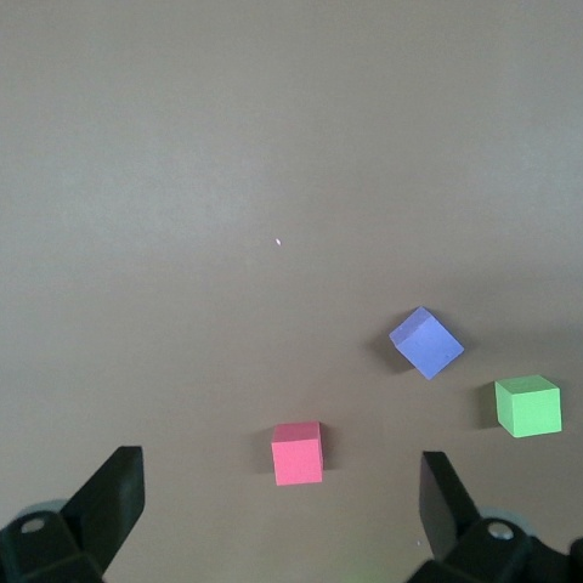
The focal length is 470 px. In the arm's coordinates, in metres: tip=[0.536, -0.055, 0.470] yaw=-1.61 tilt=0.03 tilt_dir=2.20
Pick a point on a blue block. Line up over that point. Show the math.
Blue block: pixel (423, 340)
Going straight down, the gripper lands at: (313, 305)
Gap right in the image ≈ 0.136 m
Gap up in the image ≈ -0.039 m
Image right, in the arm's axes = (cos(yaw), sin(yaw)) = (cos(-1.61), sin(-1.61)) = (-0.039, -0.999)
Image up, in the arm's axes = (-sin(yaw), cos(yaw)) = (0.999, -0.039)
Move = gap right * image right + gap up * image up = 0.136 * (-0.039, -0.999) + (-0.039) * (0.999, -0.039) = (-0.044, -0.134) m
New position = tip + move = (0.536, -0.055) + (-0.044, -0.134) = (0.492, -0.189) m
Length of the move = sqrt((-0.044)^2 + (-0.134)^2) = 0.141 m
Already lined up (within 0.02 m)? 0.141 >= 0.02, so no
